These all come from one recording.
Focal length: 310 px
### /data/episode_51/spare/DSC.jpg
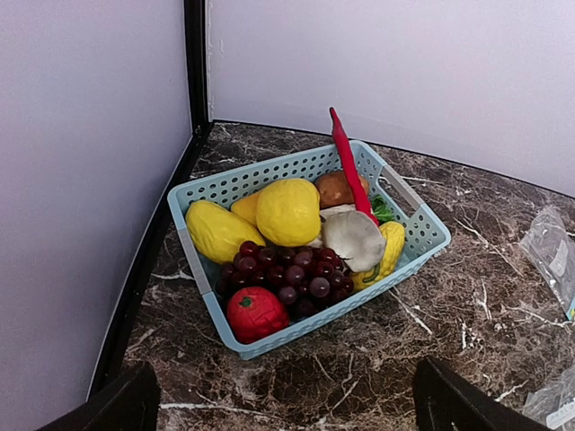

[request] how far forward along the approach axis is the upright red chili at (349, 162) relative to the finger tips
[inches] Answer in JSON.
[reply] {"answer_in": 13.1}
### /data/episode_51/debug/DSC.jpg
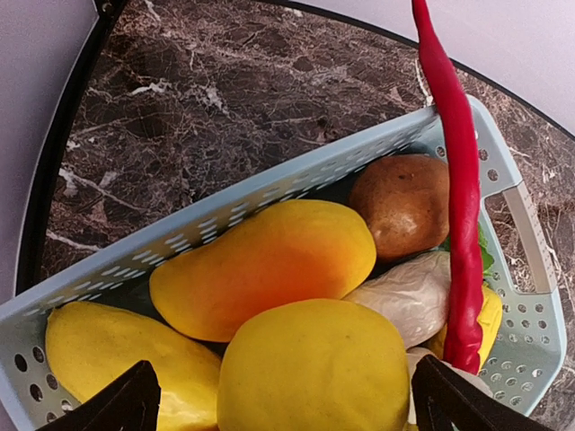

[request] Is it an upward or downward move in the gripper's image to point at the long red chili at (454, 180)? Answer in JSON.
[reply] {"answer": "up"}
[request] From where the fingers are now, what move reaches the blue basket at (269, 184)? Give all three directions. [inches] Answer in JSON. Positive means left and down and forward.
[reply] {"left_in": 0.3, "down_in": -2.0, "forward_in": 2.0}
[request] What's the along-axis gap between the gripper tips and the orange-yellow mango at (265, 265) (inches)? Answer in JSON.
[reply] {"answer_in": 2.1}
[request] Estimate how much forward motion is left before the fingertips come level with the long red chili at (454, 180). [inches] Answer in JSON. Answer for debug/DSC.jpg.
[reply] {"answer_in": 2.7}
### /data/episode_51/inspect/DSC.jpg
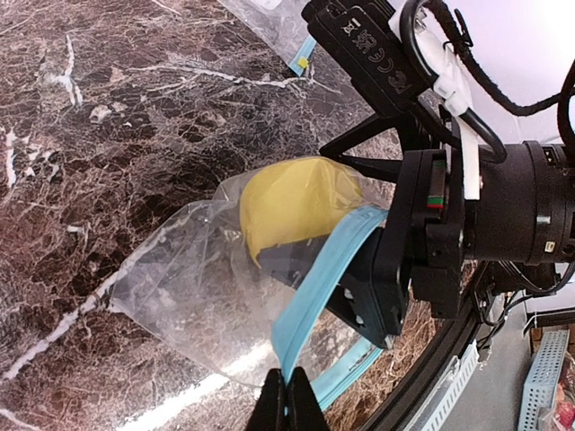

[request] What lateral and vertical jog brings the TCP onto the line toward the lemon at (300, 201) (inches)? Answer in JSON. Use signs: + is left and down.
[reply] {"left_in": -0.3, "down_in": -1.2}
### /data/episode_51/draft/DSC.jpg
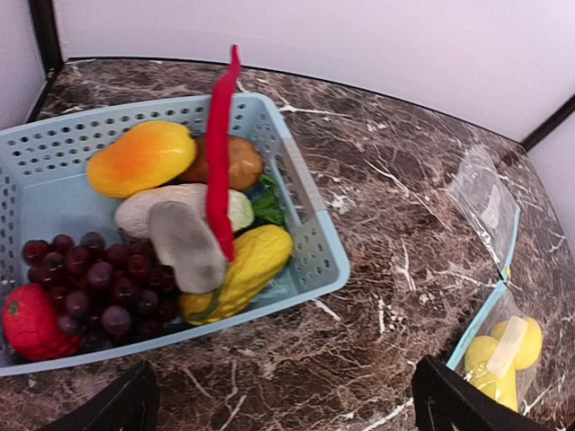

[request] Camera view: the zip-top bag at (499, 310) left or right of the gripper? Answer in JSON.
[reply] {"answer": "right"}
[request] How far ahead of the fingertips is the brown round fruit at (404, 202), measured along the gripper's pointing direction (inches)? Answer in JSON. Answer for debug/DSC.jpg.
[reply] {"answer_in": 3.6}
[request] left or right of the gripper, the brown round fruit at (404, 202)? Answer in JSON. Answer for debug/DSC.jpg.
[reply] {"answer": "right"}
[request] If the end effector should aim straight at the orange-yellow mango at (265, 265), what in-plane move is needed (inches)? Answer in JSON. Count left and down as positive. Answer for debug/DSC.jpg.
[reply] {"left_in": 0.4, "down_in": -0.5}
